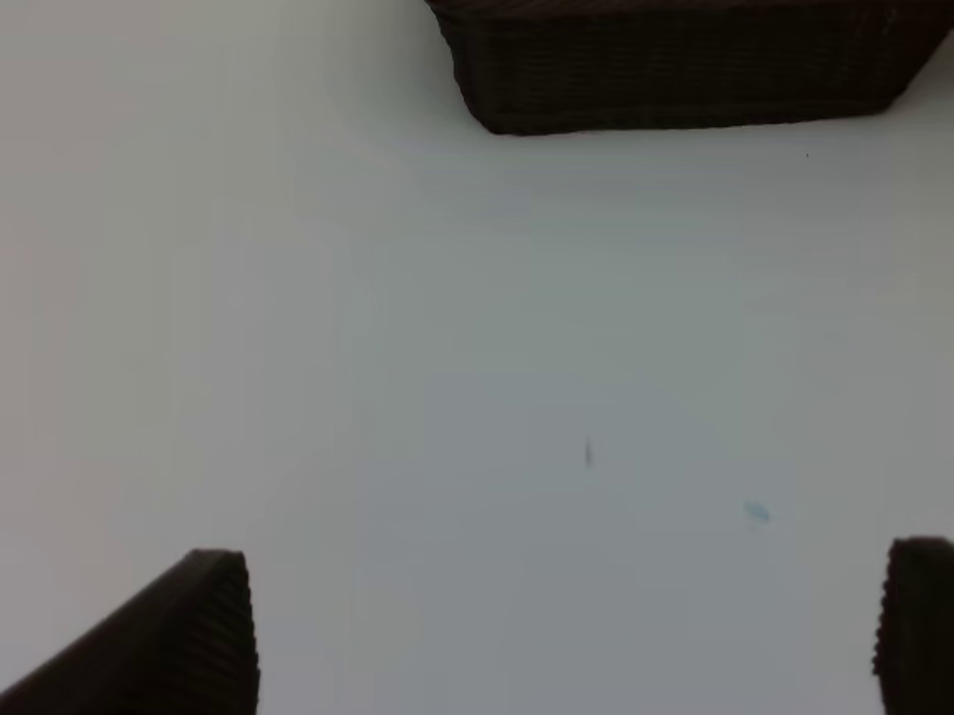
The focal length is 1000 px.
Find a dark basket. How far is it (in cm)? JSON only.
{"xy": [696, 43], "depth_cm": 48.8}
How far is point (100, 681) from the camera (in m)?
0.087
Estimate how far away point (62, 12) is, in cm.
56.6
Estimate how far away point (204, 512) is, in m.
0.401
